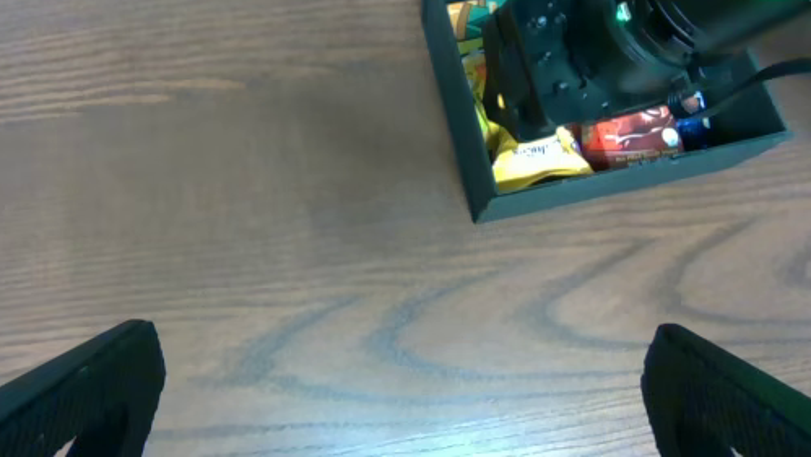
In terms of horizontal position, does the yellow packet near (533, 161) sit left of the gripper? Nope.
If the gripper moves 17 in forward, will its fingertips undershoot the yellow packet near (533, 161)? Nope.
